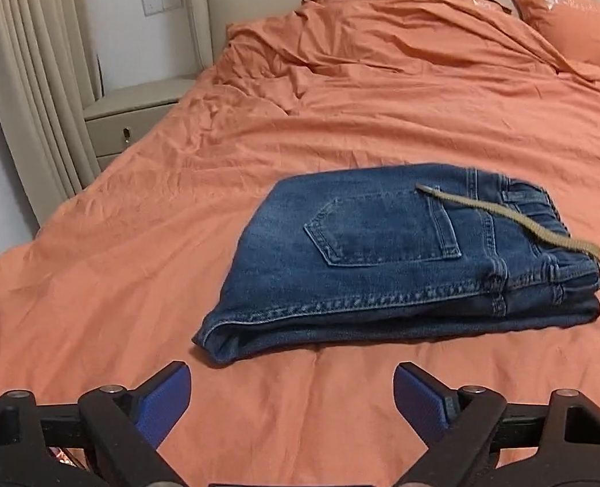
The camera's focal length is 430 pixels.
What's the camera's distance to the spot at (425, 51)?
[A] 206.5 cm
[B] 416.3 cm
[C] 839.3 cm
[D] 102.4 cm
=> [D] 102.4 cm
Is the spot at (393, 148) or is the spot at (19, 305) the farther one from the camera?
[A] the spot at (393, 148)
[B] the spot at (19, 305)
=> [A] the spot at (393, 148)
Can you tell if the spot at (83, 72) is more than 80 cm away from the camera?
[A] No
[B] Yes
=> [B] Yes
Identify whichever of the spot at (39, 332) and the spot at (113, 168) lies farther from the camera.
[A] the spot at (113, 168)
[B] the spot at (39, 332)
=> [A] the spot at (113, 168)
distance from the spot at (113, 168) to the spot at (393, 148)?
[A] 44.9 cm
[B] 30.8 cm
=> [A] 44.9 cm
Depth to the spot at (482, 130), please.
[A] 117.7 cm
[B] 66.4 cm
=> [B] 66.4 cm
